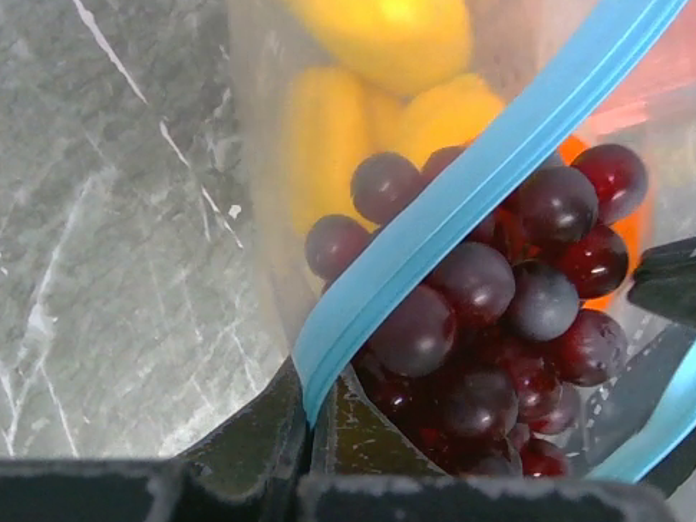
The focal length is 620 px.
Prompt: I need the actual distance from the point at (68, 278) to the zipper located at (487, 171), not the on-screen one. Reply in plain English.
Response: Straight line: 28.5 cm.

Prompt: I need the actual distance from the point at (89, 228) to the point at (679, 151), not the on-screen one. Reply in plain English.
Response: Straight line: 42.5 cm.

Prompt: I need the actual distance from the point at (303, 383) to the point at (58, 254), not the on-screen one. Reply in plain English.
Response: Straight line: 26.4 cm.

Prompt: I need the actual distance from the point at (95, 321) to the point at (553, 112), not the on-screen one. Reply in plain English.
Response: Straight line: 29.4 cm.

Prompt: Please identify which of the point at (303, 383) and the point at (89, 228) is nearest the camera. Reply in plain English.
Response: That would be the point at (303, 383).

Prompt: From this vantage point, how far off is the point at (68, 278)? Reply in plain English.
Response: About 33.2 cm.

